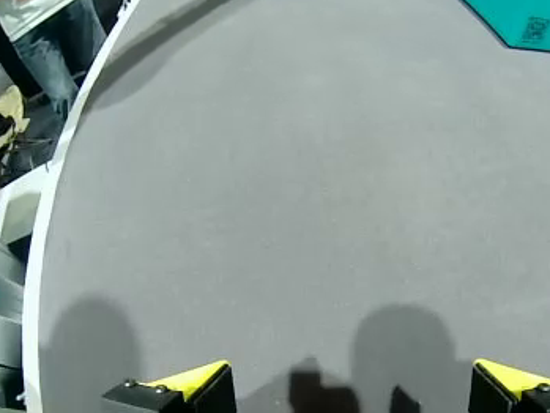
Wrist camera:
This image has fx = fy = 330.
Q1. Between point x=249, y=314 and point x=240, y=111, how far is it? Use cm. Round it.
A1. 21 cm

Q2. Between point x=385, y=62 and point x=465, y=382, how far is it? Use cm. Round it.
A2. 34 cm

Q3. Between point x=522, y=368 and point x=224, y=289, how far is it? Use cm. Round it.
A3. 24 cm

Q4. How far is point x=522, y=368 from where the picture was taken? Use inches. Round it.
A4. 7 in

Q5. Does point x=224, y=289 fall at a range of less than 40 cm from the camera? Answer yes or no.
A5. yes

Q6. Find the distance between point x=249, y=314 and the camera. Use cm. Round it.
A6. 24 cm

